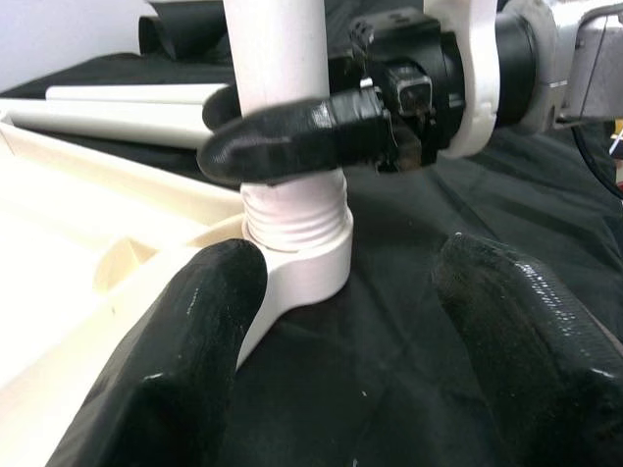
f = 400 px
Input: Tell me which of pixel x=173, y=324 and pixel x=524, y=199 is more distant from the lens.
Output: pixel x=524, y=199
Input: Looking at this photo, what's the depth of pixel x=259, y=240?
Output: 20 centimeters
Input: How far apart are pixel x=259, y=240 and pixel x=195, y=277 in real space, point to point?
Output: 12 centimeters
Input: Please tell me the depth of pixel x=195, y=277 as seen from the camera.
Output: 7 centimeters
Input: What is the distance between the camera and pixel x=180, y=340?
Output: 6 centimeters
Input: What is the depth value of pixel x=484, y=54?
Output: 14 centimeters
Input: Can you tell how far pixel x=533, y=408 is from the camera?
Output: 6 centimeters
